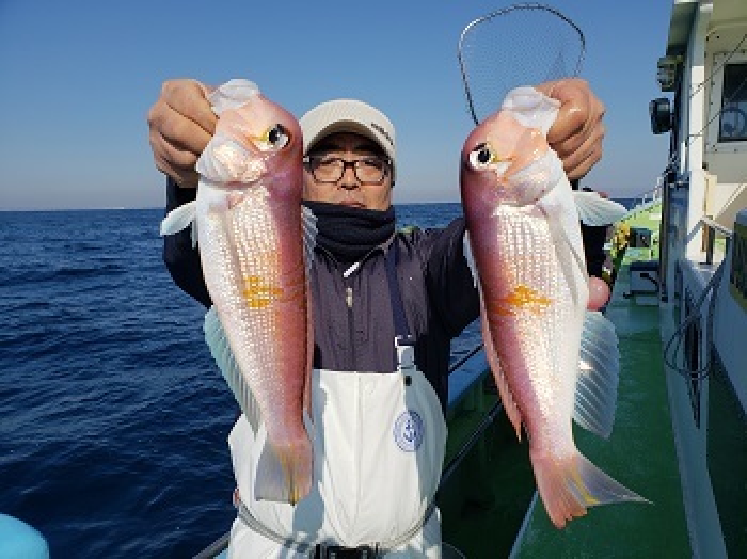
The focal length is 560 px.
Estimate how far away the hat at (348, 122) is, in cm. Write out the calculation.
Endpoints: (299, 119), (395, 149)
True size ≈ 18.0 cm
Size in pixels = √((395 − 299)² + (149 − 119)²) = 101 px
Distance from the camera = focal length × true size / size in pixels = 560 × 18.0 / 101 = 99.8 cm
